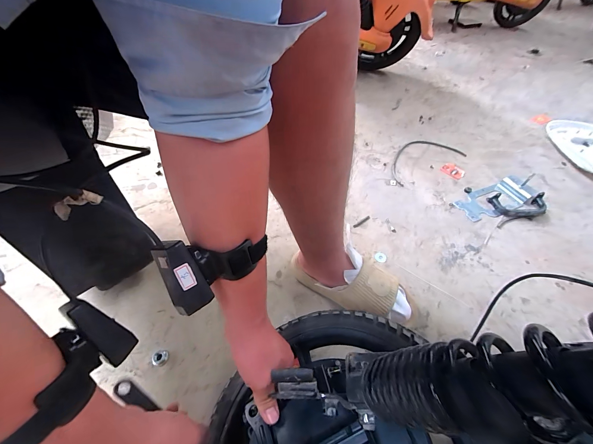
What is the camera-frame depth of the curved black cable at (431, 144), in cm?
93.3
